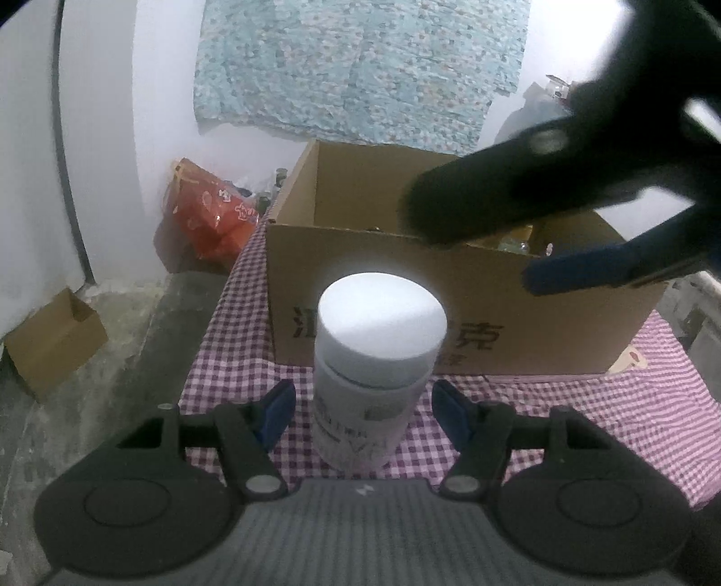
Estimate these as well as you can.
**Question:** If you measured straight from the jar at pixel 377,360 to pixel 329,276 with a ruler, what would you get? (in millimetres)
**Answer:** Estimated: 100 mm.

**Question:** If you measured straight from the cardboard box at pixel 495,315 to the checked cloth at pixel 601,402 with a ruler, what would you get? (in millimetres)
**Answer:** Estimated: 175 mm.

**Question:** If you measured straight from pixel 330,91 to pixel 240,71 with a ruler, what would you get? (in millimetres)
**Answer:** Estimated: 409 mm.

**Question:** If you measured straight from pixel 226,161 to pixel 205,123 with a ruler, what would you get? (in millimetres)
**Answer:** Estimated: 220 mm.

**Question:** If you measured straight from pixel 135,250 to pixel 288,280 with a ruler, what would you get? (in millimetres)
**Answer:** Estimated: 1051 mm.

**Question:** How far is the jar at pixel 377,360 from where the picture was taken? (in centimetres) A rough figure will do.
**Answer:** Close to 12 cm.

